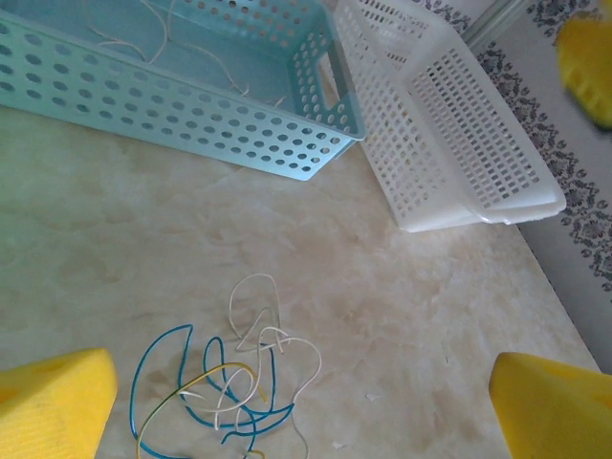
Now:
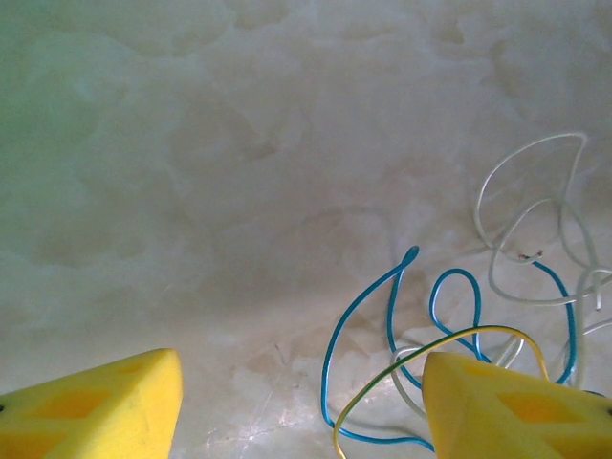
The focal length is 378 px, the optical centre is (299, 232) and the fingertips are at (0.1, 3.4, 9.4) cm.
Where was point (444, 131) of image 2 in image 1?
[213, 278]
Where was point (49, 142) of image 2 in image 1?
out of view
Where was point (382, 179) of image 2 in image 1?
[178, 298]
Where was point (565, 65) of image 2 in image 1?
[274, 253]
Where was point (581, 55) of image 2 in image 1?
[281, 250]
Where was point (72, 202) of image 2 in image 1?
out of view
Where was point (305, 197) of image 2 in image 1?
[133, 305]
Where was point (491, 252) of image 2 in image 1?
[240, 340]
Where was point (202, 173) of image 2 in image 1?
[73, 288]
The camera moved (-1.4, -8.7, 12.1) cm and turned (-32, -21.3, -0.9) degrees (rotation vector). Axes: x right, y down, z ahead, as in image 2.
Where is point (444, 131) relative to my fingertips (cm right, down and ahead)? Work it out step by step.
In image 1: (213, 278)
Lens distortion: small
With the camera's turn undone = (213, 278) rotated by (32, 21.3, 0.9) degrees = (359, 53)
Parallax in x = 359 - 444 = -85 px
Pixels from centre = 359 - 299 = 60 px
Depth = (focal length * move right - pixels from centre * move ahead) / parallax = (378 * (-1.4) - 60 * 12.1) / (-85) = (-529.2 - 726) / (-85) = -1255.2 / (-85) = 14.8 cm
Right of the camera = (x - centre x) * depth / focal length = (444 - 299) * 14.8 / 378 = 5.7 cm
Down from the camera = (y - centre y) * depth / focal length = (131 - 232) * 14.8 / 378 = -4.0 cm
Offset = (right, down, depth) - fingertips = (5.7, -4.0, 14.8) - (0.1, 3.4, 9.4) = (5.6, -7.4, 5.4) cm
Between the fingers? no
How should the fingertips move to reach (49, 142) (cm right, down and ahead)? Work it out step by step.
In image 1: out of view, so can't triangulate
Estimated depth ~ 12.0 cm
Right of the camera ~ -8.1 cm
Down from the camera ~ -2.9 cm
Offset = (right, down, depth) - fingertips = (-8.1, -2.9, 12.0) - (0.1, 3.4, 9.4) = (-8.2, -6.3, 2.6) cm
Between the fingers? no
